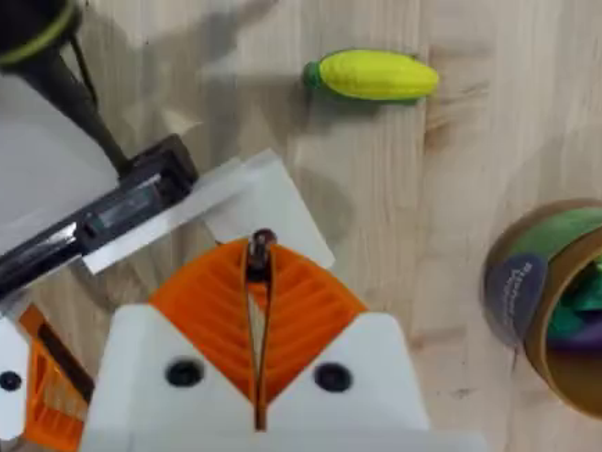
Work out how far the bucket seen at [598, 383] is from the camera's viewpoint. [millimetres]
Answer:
Looks like 366mm.
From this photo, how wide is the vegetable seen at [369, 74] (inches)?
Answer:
Approximately 1.3in.
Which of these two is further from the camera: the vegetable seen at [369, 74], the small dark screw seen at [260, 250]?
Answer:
The vegetable is more distant.
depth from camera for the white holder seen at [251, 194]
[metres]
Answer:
The camera is 0.204m from the white holder seen at [251, 194].
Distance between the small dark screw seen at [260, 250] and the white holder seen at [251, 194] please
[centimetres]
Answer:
Around 2.9cm.
